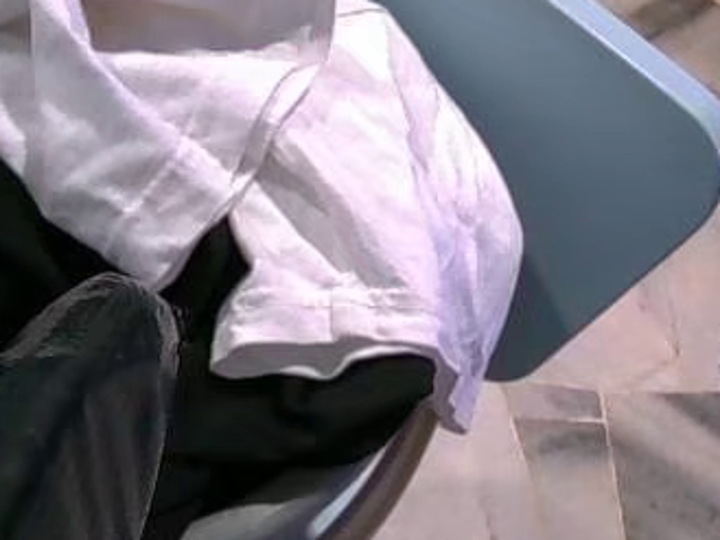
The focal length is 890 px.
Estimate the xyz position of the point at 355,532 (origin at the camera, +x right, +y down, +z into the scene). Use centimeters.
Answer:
(-0.2, 10.4, 34.0)

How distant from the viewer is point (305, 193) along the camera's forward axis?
10.69 inches

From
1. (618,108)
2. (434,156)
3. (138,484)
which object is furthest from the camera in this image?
(618,108)

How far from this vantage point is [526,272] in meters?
0.41

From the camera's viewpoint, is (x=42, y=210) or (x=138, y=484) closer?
(x=138, y=484)

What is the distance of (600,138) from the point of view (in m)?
0.37

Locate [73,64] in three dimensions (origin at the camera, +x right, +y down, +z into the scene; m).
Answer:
(-0.079, -0.057, 0.247)

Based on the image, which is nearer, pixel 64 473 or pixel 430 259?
pixel 64 473

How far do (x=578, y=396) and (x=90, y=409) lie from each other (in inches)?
42.55

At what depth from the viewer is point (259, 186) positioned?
10.58 inches

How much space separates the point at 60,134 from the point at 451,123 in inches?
5.79

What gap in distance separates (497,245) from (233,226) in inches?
4.24

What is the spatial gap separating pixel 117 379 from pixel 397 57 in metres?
0.27

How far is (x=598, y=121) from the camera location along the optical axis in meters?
0.36

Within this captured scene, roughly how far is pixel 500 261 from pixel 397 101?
0.07m

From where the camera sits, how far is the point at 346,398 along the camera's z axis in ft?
0.84

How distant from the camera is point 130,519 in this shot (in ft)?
0.29

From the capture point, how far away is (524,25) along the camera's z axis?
1.185ft

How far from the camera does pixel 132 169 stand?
0.25 meters

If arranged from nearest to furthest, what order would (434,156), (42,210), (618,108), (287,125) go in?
(42,210) < (287,125) < (434,156) < (618,108)

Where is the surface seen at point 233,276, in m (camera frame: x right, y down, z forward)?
(-0.038, 0.002, 0.264)

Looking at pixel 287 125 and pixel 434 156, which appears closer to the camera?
pixel 287 125

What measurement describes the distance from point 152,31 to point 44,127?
2.27 inches
